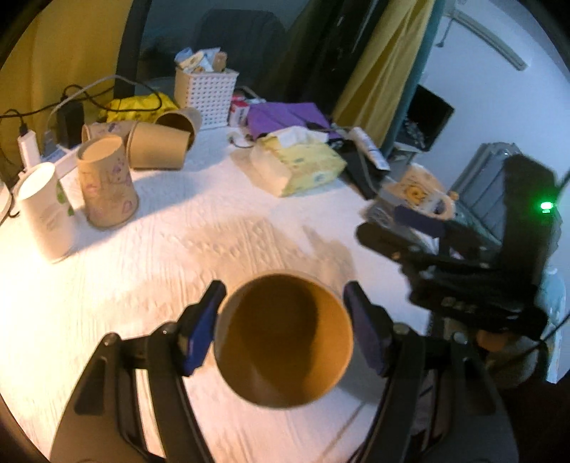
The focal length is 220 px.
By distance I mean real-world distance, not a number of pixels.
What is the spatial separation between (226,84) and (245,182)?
0.20m

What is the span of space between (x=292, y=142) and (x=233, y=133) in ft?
0.52

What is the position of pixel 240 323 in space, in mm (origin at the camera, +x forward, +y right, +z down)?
(119, -26, 55)

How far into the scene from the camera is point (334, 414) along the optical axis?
0.448 ft

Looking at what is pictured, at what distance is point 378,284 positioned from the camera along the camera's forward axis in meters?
0.25

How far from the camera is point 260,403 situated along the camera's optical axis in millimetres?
80

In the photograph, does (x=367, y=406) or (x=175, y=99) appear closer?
(x=367, y=406)

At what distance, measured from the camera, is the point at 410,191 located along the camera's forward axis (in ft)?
1.24

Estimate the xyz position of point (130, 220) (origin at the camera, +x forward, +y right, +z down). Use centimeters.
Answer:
(19.8, -16.9, -1.1)

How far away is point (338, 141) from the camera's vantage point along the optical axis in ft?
1.44

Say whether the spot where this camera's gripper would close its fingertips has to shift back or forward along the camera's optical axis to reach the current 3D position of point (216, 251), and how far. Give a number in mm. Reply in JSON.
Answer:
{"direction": "forward", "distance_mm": 83}

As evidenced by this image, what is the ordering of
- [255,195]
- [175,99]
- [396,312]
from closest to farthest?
[396,312] < [255,195] < [175,99]

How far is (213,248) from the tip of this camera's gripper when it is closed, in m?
0.11

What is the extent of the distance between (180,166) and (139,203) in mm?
79

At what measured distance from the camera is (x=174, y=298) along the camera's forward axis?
167 millimetres

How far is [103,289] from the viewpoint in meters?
0.14

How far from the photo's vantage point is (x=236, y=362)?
3.85 inches

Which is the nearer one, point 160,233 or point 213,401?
point 213,401

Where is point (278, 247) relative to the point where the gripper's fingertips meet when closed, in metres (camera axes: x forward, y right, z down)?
(0.111, -0.005, -0.016)

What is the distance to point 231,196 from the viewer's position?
0.27 m

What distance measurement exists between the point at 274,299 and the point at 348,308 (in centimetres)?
4.7

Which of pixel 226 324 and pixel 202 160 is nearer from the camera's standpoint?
pixel 226 324

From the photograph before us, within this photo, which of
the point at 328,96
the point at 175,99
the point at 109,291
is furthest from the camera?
the point at 328,96

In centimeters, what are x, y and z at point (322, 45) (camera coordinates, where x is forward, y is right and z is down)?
(67.5, 17.0, -80.1)

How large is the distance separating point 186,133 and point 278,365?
28.0 centimetres

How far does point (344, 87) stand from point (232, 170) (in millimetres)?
812

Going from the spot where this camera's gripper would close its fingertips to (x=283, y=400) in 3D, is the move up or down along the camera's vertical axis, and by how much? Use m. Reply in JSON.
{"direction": "down", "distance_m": 0.050}
